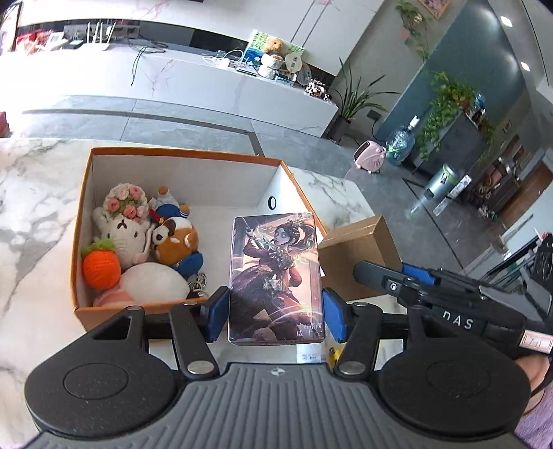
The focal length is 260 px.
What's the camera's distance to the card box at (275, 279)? Approx. 13.8 centimeters
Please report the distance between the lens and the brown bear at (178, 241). Approx. 29.5 centimeters
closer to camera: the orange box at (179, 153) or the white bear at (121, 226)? The white bear
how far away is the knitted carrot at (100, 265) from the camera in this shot Approx. 19.8 centimeters
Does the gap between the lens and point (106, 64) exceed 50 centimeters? Yes
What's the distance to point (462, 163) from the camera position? Approx. 265.7 centimeters
